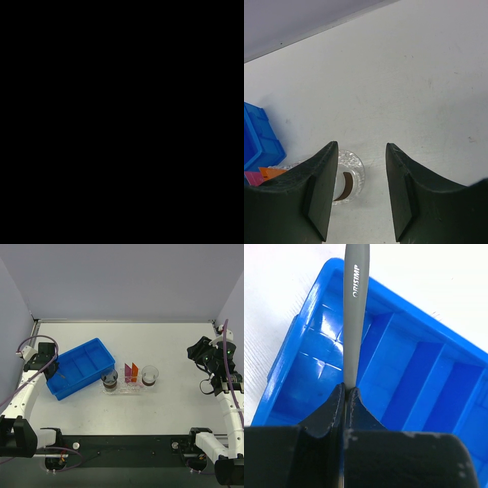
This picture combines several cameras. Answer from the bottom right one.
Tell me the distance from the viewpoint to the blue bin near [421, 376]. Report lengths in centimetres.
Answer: 27 cm
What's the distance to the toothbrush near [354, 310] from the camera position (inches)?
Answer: 5 in
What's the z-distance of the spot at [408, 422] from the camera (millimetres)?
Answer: 338 mm
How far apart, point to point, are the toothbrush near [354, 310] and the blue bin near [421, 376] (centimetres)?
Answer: 18 cm
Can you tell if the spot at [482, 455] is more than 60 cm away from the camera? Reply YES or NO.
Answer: NO
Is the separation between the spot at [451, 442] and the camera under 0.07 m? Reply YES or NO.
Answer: YES
